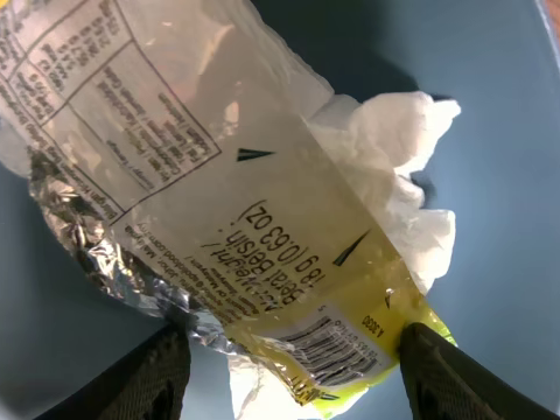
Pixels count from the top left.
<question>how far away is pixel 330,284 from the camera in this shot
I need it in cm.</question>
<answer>That's 7.6 cm.</answer>
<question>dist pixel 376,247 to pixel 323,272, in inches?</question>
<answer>That's roughly 0.5 in.</answer>
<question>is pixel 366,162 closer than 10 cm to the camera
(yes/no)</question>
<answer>yes</answer>
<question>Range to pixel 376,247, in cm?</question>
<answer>I'd say 7.6 cm.</answer>
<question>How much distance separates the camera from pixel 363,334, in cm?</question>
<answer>Estimated at 8.3 cm.</answer>
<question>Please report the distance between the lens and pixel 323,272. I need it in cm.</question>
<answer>The depth is 7.5 cm.</answer>
